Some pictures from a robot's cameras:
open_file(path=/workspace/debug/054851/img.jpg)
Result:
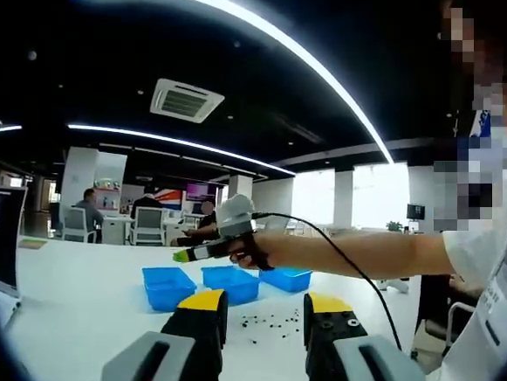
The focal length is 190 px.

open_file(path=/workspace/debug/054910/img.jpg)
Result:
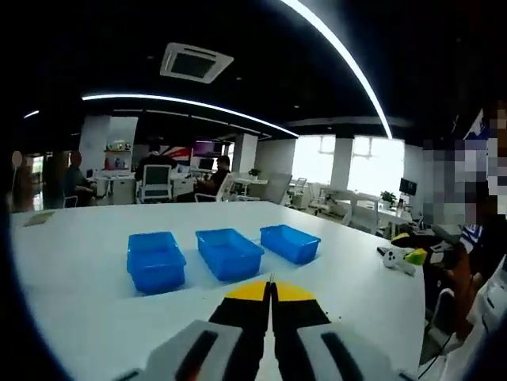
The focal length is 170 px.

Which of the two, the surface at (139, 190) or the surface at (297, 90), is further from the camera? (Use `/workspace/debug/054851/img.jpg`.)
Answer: the surface at (139, 190)
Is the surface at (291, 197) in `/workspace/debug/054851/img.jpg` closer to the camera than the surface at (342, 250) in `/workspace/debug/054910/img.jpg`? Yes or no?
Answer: no
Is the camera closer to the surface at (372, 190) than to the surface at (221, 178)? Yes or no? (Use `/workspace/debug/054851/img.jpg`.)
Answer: yes
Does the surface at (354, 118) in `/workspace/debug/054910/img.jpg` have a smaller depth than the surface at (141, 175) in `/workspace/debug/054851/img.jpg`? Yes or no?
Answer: yes
